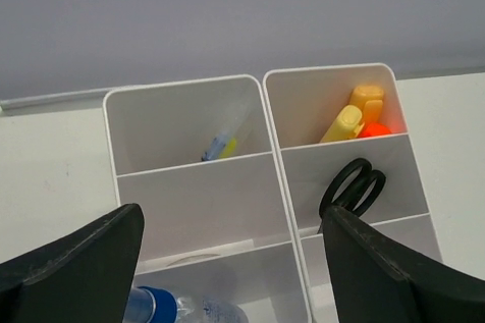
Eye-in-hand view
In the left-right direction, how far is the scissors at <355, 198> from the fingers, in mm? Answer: Should be 82 mm to the right.
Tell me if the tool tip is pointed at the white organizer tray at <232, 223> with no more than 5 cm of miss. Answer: No.
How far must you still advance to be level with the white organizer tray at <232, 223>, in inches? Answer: About 2.8 in, forward only.
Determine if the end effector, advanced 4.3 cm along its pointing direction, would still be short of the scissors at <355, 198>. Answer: Yes.
